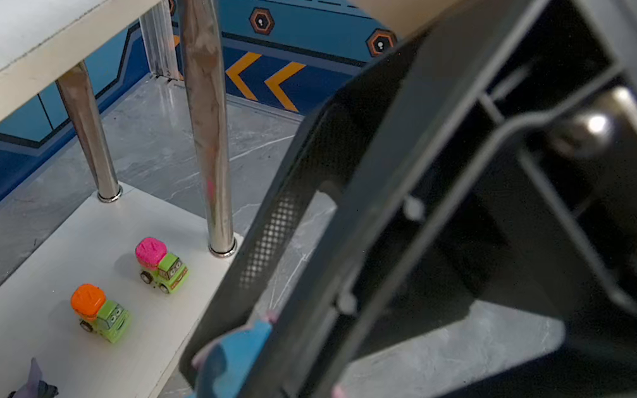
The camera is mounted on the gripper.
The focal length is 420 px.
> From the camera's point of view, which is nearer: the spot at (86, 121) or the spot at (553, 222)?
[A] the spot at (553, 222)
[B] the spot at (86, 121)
[A]
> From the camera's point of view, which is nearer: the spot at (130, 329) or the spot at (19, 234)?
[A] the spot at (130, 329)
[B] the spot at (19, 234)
[A]
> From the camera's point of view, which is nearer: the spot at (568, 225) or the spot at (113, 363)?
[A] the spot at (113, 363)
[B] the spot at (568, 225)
[B]
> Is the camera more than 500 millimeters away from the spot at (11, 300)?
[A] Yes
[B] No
[B]
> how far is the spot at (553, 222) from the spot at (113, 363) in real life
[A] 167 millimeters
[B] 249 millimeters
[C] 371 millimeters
[C]
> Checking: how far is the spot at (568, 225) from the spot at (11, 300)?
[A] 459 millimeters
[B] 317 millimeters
[A]
